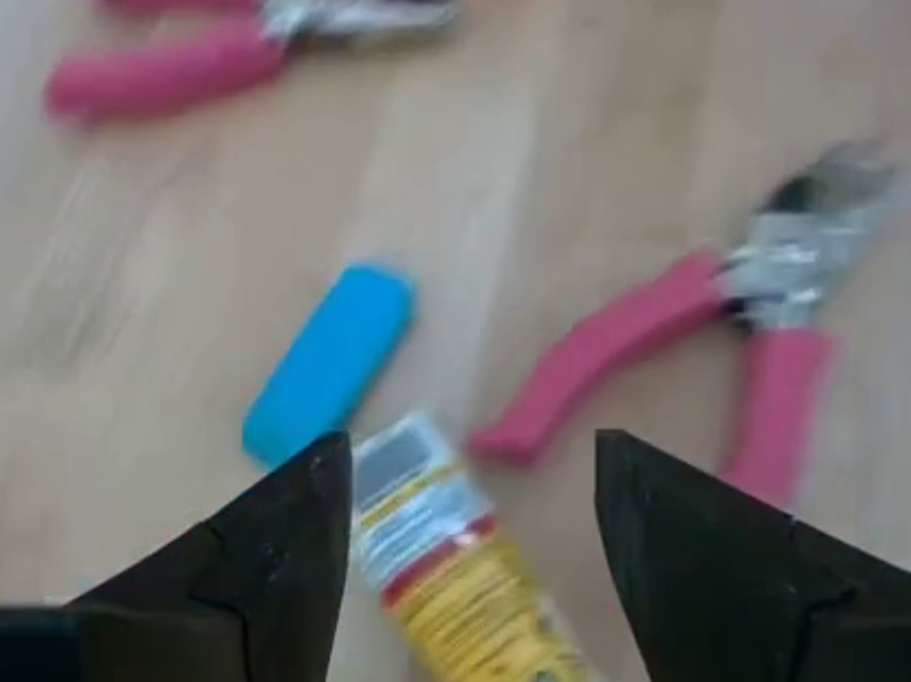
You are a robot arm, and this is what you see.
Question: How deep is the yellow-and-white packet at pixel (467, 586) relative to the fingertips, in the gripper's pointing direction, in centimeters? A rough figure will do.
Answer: 2 cm

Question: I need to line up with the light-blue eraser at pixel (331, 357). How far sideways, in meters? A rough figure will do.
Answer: 0.03 m to the left

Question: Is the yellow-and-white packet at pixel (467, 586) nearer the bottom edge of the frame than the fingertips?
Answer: yes

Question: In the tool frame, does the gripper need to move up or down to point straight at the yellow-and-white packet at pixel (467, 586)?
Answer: down

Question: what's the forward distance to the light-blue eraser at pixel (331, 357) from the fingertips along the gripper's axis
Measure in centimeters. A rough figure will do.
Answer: 7 cm

